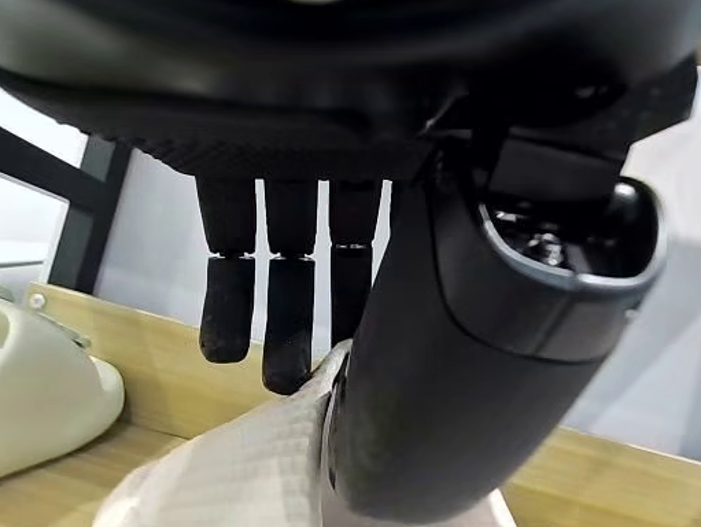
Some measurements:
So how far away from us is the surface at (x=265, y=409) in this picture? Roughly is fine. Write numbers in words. Five inches
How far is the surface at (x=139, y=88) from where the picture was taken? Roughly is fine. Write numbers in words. Two inches
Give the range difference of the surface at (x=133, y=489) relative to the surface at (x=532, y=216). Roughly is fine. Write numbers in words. Four inches
